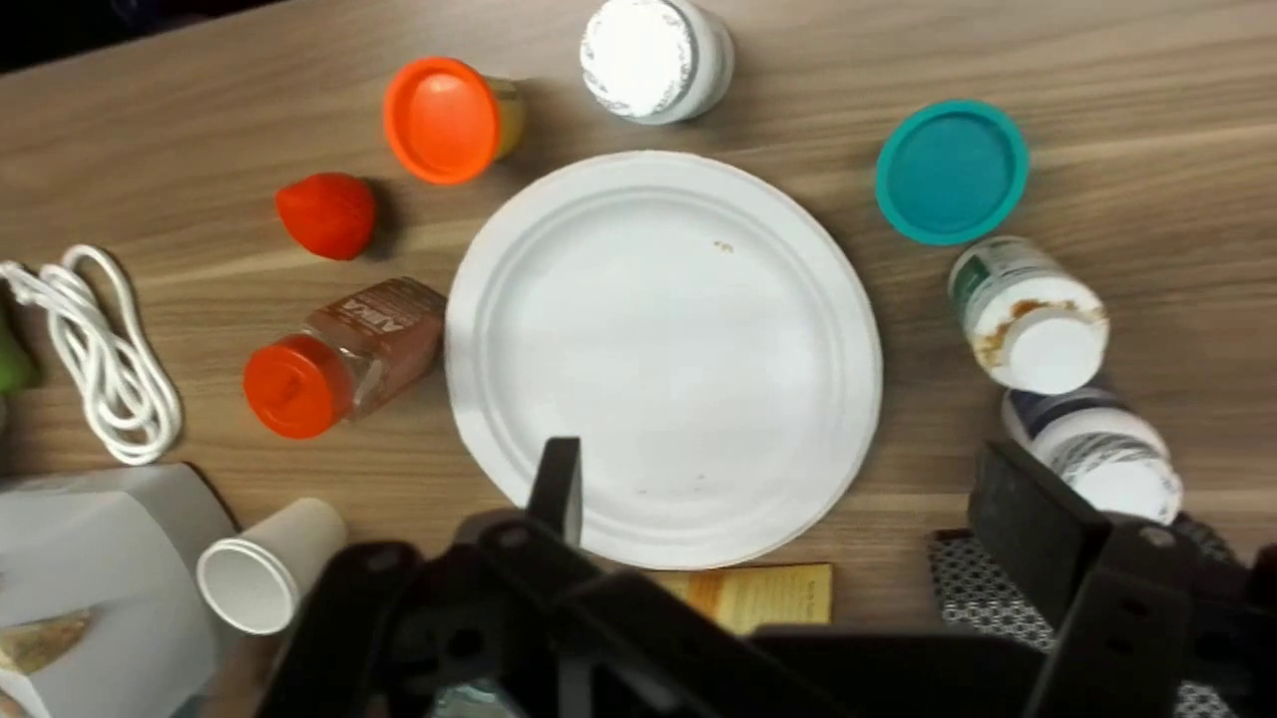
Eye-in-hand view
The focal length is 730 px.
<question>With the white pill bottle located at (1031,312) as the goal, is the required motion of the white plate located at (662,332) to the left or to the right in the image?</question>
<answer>Right</answer>
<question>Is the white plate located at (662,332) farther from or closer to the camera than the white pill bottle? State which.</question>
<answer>Farther</answer>
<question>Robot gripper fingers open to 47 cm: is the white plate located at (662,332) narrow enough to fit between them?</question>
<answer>Yes</answer>
